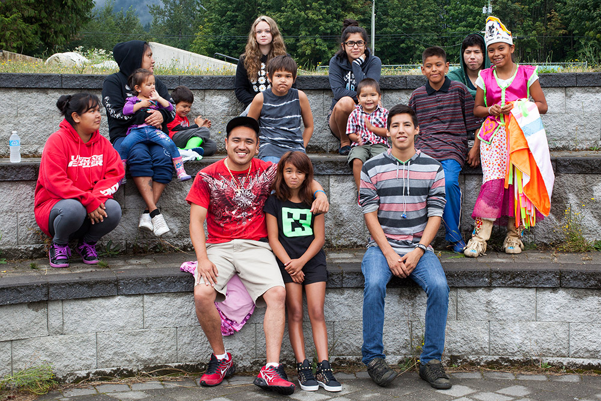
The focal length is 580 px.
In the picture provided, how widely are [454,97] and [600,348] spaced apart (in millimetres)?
2376

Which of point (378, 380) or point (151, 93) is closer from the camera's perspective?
point (378, 380)

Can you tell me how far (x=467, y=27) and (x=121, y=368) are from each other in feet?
164

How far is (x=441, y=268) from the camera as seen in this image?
395 cm

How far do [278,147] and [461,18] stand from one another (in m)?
51.5

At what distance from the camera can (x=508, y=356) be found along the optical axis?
4.13 m

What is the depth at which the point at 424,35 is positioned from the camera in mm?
52062

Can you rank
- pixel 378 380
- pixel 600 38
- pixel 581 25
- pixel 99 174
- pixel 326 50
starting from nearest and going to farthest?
pixel 378 380, pixel 99 174, pixel 600 38, pixel 581 25, pixel 326 50

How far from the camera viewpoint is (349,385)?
12.3ft

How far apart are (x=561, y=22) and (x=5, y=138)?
1736 inches

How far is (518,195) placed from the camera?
184 inches

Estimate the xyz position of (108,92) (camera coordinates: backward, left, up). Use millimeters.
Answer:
(-5047, 1683, 946)

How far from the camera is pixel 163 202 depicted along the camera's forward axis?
502cm

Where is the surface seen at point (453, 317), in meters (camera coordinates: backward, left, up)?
(-4.17, -1.11, -0.85)

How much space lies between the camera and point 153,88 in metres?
5.11

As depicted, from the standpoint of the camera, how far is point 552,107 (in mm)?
6711

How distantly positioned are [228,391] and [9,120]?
434 cm

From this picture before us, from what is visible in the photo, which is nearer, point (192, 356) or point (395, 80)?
point (192, 356)

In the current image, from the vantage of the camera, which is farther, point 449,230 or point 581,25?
point 581,25

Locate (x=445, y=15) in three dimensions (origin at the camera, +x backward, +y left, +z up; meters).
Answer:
(-54.94, -13.79, 17.58)

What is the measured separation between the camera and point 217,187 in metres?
4.05

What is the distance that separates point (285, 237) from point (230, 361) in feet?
3.00

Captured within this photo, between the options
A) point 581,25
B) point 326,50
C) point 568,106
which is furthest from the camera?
point 326,50
